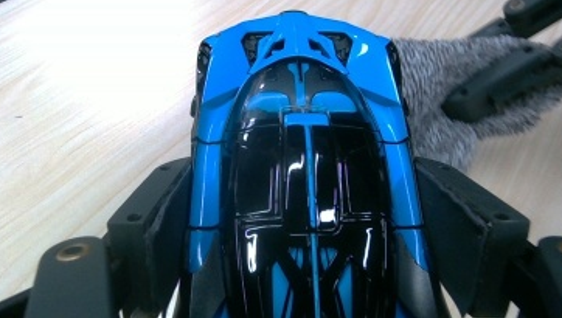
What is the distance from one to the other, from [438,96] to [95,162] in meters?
0.19

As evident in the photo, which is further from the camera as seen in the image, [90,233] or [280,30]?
[90,233]

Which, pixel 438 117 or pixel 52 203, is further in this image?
pixel 52 203

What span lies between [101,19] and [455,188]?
29.7 cm

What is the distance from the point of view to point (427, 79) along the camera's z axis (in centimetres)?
15.0

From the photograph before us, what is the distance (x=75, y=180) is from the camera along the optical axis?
0.643 feet

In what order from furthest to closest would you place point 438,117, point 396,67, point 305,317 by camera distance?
point 438,117 → point 396,67 → point 305,317

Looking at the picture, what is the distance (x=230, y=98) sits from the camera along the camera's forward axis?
0.09m

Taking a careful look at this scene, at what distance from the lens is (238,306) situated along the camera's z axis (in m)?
0.07

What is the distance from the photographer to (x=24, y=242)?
6.92 inches

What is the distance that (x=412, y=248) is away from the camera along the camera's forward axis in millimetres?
79

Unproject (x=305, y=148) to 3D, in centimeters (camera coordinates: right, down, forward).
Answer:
(0.5, -0.3, 7.9)

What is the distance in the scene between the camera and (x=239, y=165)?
8.0cm

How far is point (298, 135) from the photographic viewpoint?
0.08 m

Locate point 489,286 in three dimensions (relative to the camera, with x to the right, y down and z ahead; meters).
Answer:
(0.040, 0.024, 0.065)

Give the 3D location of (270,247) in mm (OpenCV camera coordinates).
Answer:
(-2, 19, 73)

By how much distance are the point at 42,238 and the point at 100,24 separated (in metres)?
0.18

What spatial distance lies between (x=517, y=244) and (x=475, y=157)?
0.17 meters

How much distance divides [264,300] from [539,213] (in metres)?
0.20

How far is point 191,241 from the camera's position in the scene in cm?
7.8

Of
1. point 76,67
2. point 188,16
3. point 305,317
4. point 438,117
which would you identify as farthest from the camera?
point 188,16

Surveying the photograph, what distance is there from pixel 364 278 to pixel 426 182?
0.091ft
